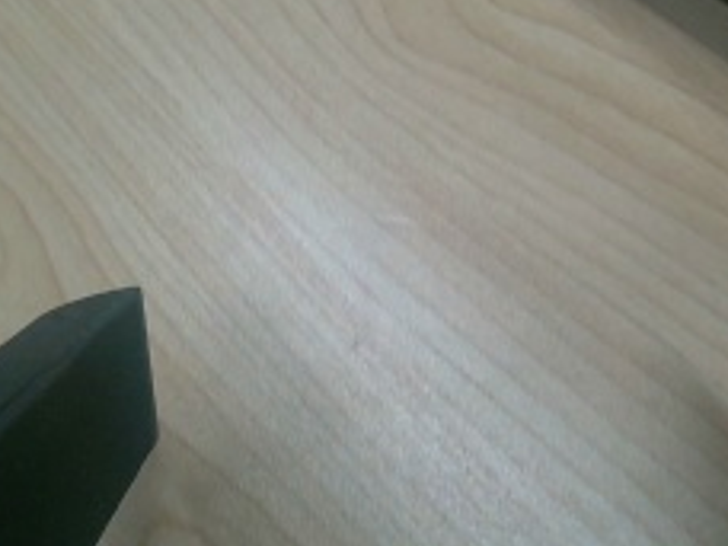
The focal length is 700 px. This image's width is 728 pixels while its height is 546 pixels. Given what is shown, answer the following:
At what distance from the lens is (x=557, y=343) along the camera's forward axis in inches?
5.15

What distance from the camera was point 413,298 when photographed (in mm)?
141

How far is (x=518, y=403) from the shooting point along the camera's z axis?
12.7cm

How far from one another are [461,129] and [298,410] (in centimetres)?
7.3

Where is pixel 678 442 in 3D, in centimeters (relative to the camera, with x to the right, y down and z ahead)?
(5.6, 3.0, 12.1)

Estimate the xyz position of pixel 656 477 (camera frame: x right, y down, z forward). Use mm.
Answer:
(51, 36, 119)

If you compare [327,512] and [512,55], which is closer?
[327,512]

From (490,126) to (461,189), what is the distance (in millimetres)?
19

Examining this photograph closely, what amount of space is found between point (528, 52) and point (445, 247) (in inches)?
2.46

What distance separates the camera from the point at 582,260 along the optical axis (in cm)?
13.9

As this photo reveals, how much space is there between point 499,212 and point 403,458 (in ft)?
0.180

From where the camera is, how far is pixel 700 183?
0.147 metres

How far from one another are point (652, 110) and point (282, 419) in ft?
0.359

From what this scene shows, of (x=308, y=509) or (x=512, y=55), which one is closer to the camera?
(x=308, y=509)

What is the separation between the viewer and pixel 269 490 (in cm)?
12.5

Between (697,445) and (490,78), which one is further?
(490,78)

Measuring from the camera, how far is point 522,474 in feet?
0.400

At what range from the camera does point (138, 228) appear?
0.151m

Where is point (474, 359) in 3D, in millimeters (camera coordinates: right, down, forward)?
(21, 17, 133)

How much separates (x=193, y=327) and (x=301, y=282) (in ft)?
0.076

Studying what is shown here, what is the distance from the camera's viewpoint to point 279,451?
0.127 meters
